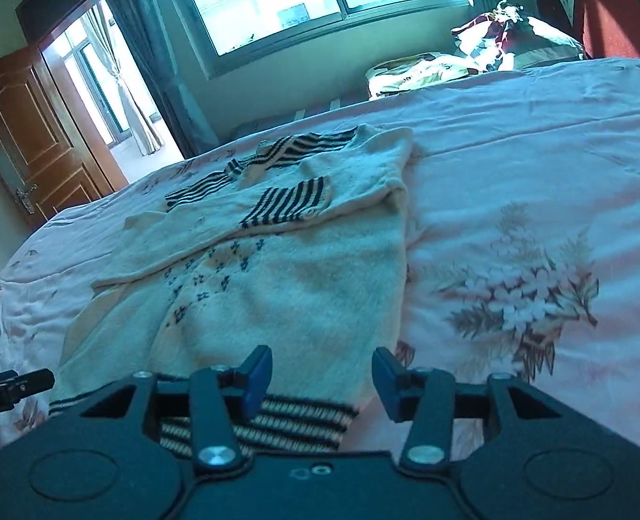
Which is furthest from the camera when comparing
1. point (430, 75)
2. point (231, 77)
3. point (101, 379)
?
point (231, 77)

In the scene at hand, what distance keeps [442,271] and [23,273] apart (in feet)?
2.902

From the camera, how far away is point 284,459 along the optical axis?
2.23 inches

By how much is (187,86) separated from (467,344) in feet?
7.277

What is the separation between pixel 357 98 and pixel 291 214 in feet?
5.286

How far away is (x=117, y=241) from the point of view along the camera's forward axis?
54.3 centimetres

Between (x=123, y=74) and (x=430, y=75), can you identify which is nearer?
(x=430, y=75)

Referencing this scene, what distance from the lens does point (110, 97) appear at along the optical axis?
3.450 metres

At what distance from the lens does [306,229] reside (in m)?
0.340

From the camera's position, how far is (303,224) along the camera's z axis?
1.126 feet

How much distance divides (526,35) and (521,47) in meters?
0.077

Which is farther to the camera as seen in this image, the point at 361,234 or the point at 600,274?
the point at 361,234

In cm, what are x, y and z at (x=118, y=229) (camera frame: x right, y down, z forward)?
(-37.3, -5.9, 57.9)

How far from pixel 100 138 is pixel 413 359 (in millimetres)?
2986

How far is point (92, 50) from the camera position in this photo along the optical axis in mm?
3010

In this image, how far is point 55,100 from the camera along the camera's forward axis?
185.8 centimetres

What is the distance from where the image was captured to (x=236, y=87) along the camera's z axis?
1907mm

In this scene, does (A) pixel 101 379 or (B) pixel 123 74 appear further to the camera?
(B) pixel 123 74

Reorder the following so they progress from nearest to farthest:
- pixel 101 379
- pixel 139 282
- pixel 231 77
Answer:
pixel 101 379 < pixel 139 282 < pixel 231 77

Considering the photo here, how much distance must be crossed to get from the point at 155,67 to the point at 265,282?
6.675 ft

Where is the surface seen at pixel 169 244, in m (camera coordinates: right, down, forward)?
(-0.187, -0.020, 0.412)

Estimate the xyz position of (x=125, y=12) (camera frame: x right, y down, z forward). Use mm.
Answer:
(-1128, -1448, 1437)

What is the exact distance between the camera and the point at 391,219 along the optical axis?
0.302 m
